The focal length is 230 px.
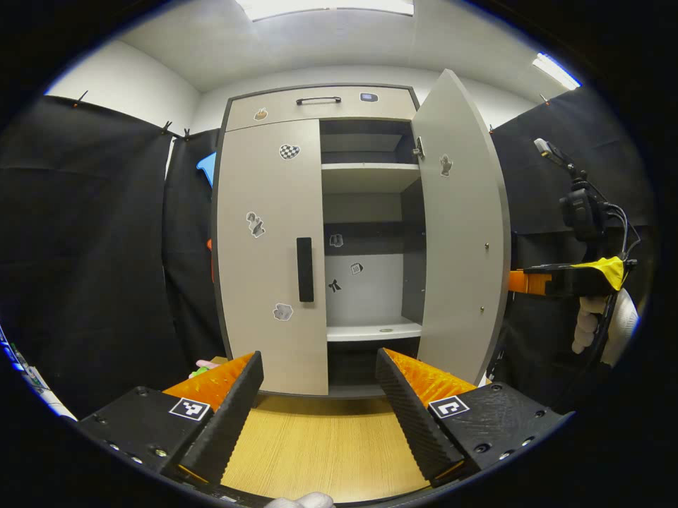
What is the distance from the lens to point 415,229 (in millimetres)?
641

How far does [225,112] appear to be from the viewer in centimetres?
45.0

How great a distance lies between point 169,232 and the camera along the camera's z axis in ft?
3.012

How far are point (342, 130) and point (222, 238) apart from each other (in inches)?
17.71

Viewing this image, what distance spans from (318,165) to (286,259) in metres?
0.248

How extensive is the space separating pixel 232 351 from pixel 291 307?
22.5 cm

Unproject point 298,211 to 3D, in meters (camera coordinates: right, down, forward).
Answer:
(-0.086, -0.105, 0.472)

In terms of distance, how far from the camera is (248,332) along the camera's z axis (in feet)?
1.582

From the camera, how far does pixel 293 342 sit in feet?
1.597

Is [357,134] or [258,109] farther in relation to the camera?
[357,134]

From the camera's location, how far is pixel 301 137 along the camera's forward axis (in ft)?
1.516

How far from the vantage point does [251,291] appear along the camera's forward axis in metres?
0.476

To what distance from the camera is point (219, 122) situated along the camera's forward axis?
3.804 ft

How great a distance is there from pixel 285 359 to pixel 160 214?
95.8 cm

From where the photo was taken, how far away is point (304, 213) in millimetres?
473

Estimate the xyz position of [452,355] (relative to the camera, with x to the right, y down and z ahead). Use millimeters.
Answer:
(206, 204, 329)

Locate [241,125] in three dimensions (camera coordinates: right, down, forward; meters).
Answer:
(-0.242, -0.377, 0.454)

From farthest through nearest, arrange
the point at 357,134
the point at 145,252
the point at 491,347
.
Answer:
1. the point at 145,252
2. the point at 357,134
3. the point at 491,347

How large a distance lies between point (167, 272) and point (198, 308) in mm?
268

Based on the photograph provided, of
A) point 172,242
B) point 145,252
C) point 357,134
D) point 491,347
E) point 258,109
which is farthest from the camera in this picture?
point 172,242

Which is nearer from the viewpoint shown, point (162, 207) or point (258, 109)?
point (258, 109)

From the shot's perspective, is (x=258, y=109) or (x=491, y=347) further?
(x=258, y=109)

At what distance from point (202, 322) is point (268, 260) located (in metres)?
0.844
